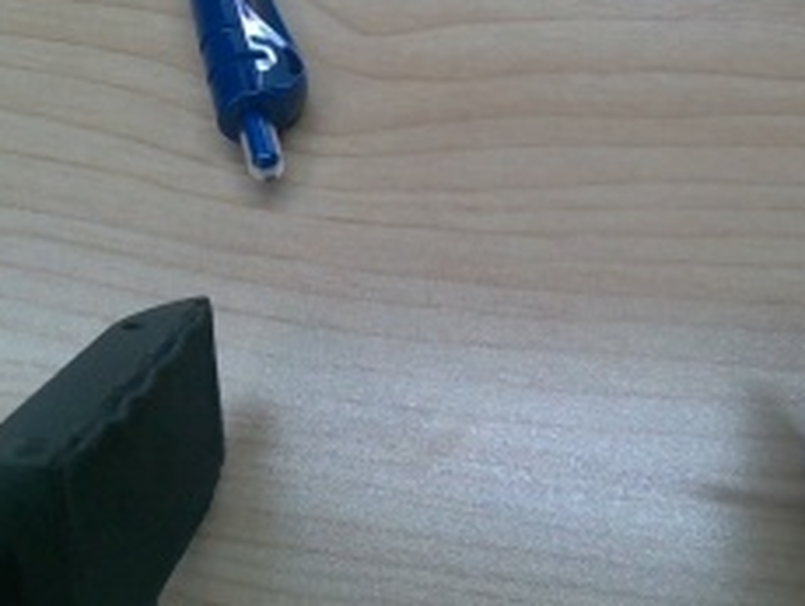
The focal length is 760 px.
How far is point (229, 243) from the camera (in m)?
0.119
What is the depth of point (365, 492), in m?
0.102
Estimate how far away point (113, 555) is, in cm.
6.7
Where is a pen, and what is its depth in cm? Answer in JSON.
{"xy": [239, 26], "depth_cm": 13.0}
